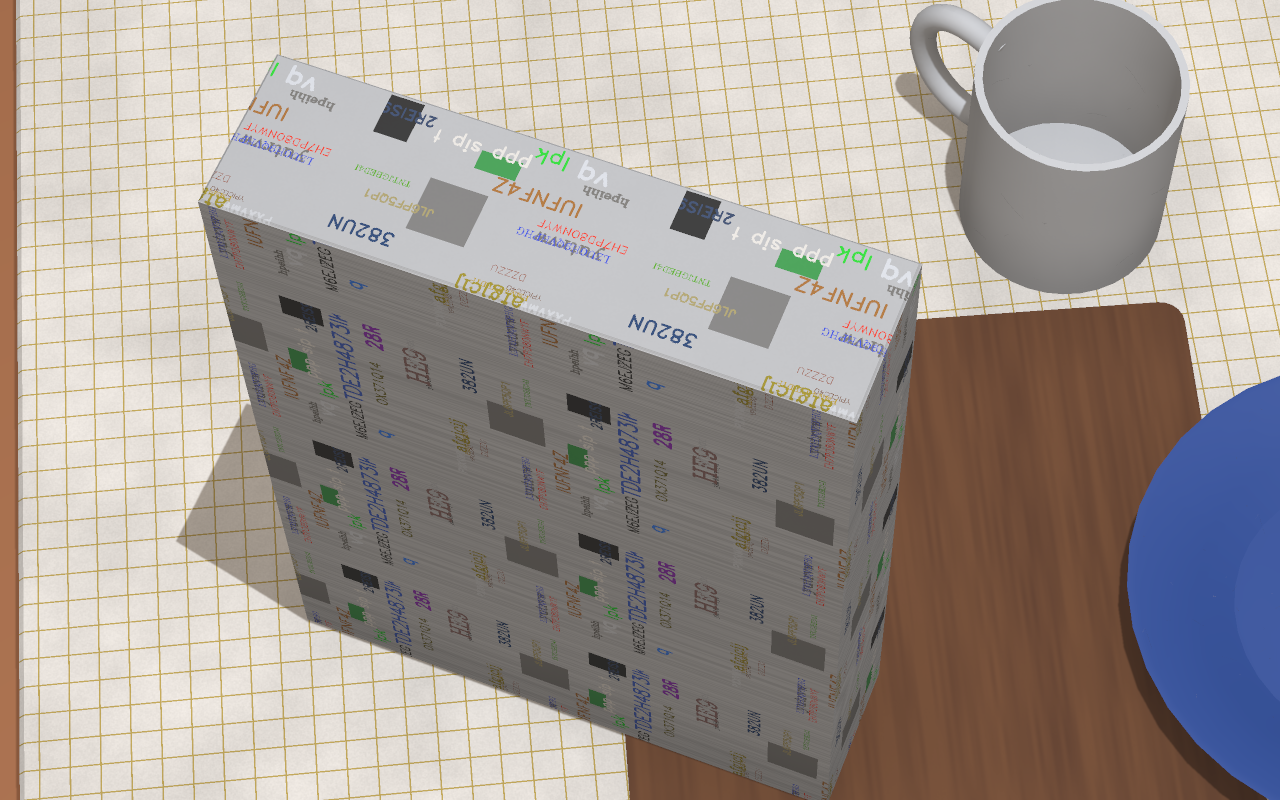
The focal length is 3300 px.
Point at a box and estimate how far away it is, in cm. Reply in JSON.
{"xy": [569, 420], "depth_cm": 94.8}
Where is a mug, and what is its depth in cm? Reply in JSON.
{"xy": [1068, 112], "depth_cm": 124.9}
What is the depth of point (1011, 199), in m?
1.18
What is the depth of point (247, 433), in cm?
120.4
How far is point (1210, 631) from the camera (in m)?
1.15
